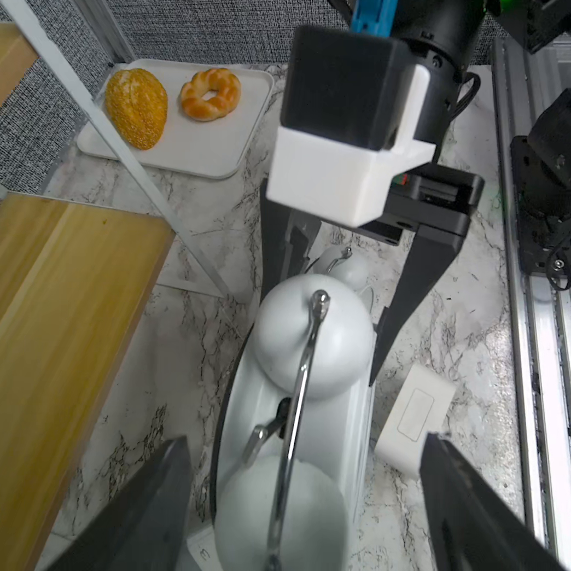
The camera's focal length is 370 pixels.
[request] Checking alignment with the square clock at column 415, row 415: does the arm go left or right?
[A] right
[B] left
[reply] A
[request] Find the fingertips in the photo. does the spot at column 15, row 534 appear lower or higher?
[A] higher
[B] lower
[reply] B
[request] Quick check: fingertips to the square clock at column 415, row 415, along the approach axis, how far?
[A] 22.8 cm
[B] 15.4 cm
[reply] B
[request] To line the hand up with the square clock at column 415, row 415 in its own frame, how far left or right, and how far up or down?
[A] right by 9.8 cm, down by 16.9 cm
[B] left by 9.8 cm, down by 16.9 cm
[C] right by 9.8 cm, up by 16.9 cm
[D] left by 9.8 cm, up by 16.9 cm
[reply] A
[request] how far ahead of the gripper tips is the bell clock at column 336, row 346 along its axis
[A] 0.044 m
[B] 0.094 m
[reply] A
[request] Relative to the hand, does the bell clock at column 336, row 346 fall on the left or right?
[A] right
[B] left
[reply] A
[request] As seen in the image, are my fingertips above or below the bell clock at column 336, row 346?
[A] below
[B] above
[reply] A
